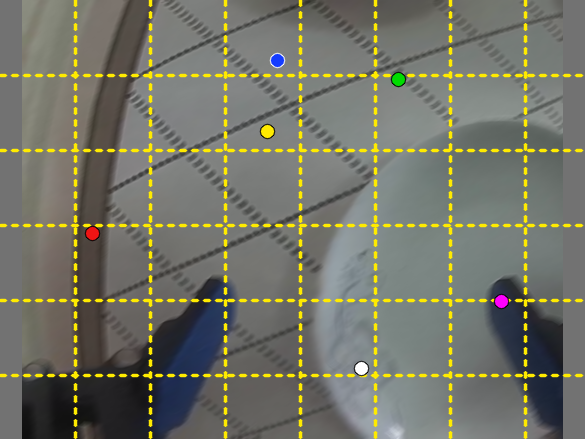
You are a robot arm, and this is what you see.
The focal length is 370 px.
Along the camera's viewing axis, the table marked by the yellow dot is 17.8 centimeters out.
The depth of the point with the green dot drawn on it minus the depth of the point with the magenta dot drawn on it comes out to 8.5 centimeters.
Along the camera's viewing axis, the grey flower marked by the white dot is 17.6 centimeters out.
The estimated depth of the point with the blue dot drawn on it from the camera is 17.5 centimeters.
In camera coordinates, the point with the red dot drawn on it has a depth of 18.4 centimeters.
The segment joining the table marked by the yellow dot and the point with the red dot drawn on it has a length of 11.3 centimeters.
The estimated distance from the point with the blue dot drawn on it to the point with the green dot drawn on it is 6.4 centimeters.
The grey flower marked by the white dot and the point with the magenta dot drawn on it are 10.5 centimeters apart.
